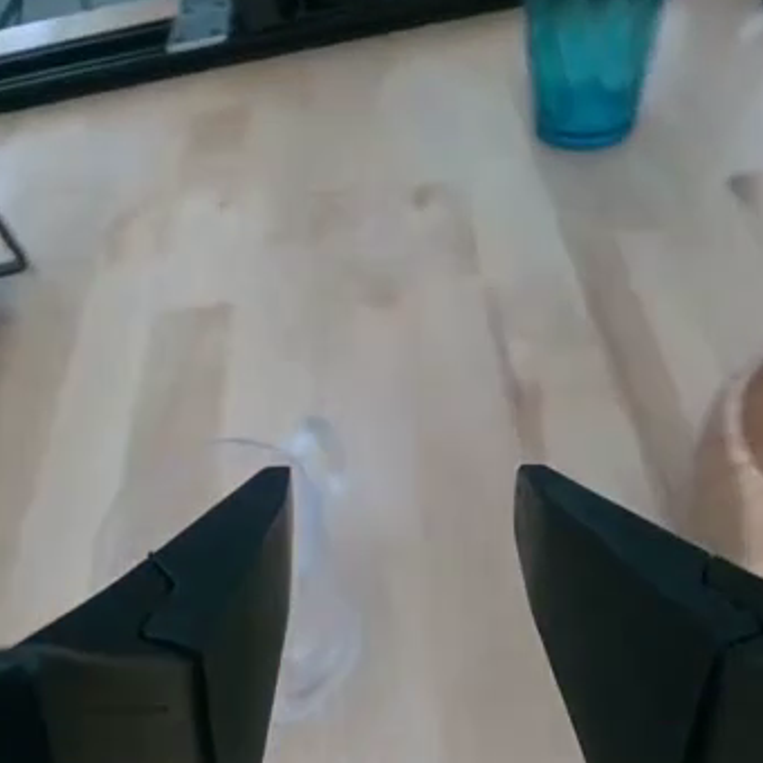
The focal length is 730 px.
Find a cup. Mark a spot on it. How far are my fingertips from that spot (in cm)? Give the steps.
Where the fingertips would meet: at (407, 504), depth ≈ 11.0 cm
Cup: at (591, 3), depth ≈ 37.1 cm
Forward = object depth - fingertip depth = 37.1 - 11.0 = 26.1 cm
Right of the fingertips ≈ 11.9 cm
Down from the fingertips ≈ -21.2 cm
Straight-line distance = √(forward² + right² + down²) = √(26.1² + 11.9² + (-21.2)²) = 35.7 cm
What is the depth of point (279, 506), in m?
0.09
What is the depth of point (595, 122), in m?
0.42
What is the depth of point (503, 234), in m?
0.40
